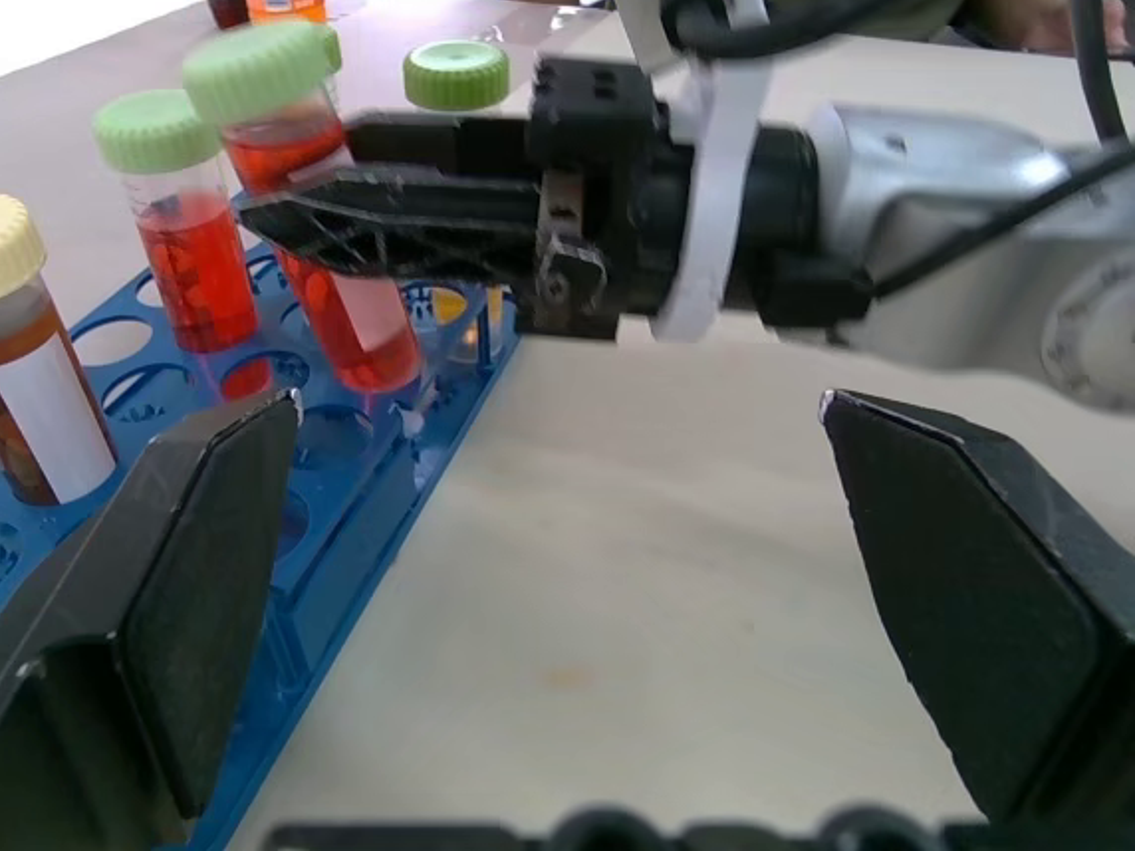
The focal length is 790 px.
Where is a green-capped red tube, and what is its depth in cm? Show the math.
Position in the image: (175, 227)
Edges: (138, 93), (239, 343)
Apparent span = sqrt((239 - 138)^2 + (343 - 93)^2) = 270 px
True span: about 8.0 cm
Distance from the camera = focal length * true span / apparent span = 790 * 8.0 / 270 = 23.4 cm
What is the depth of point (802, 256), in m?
0.182
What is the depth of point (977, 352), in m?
0.192
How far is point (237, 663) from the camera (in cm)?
7.9
